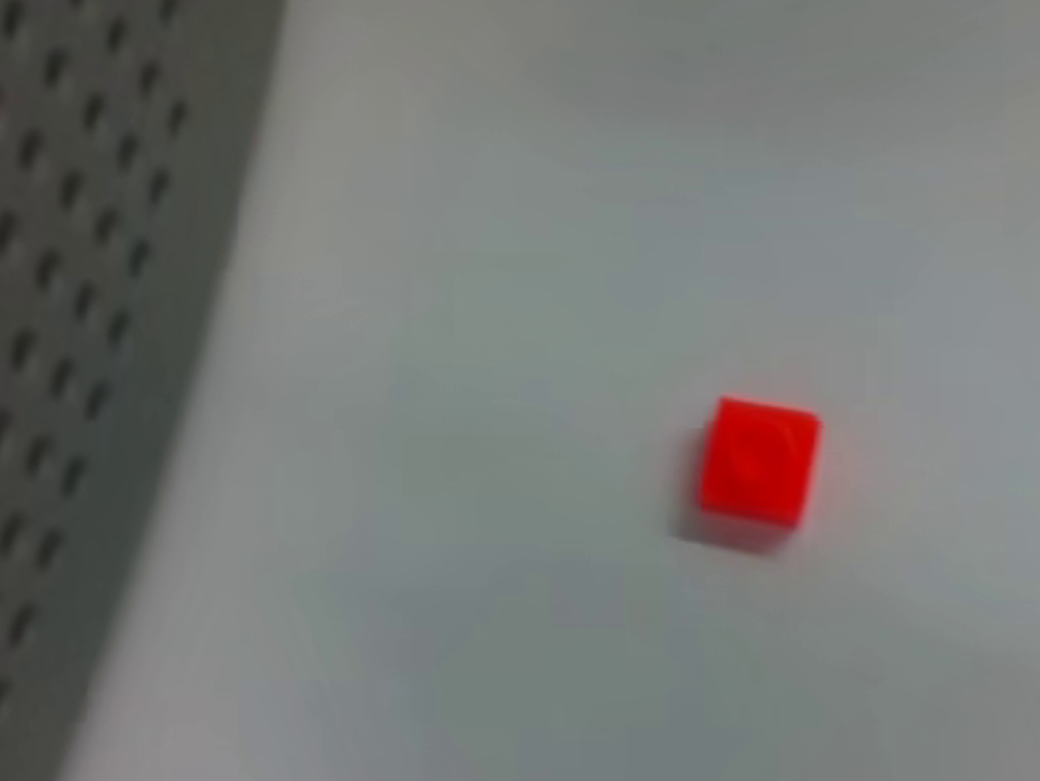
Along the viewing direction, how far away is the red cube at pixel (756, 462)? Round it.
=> About 0.21 meters
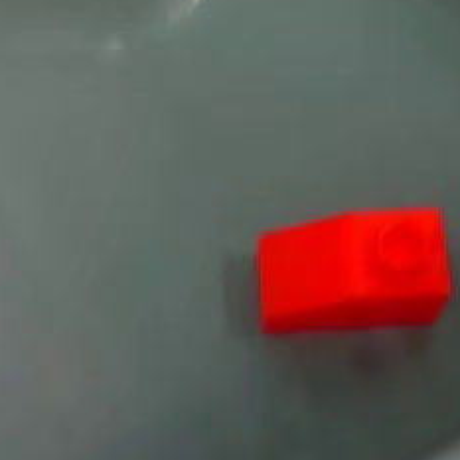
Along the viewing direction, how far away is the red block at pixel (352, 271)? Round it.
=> About 0.20 meters
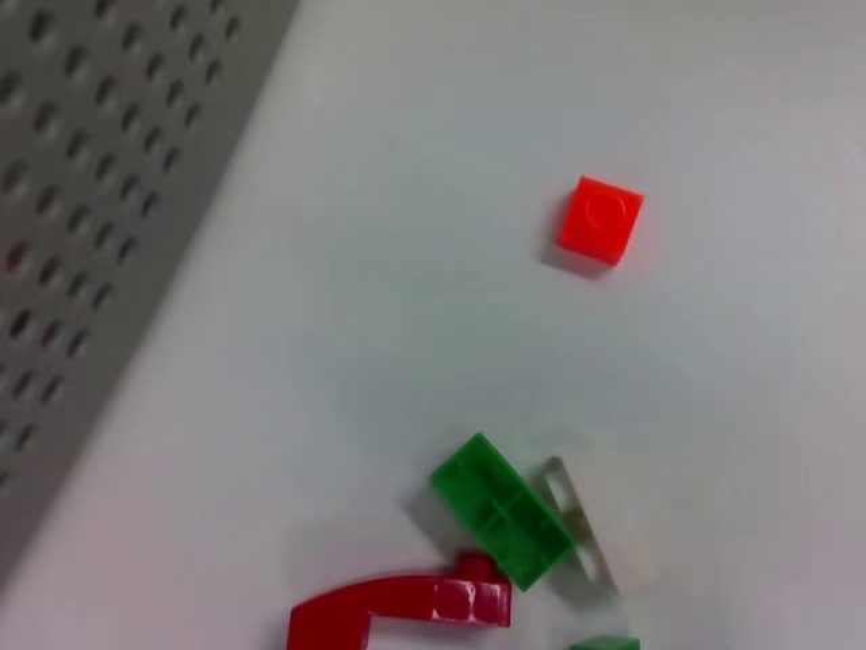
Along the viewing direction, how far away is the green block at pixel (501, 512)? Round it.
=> About 0.18 meters
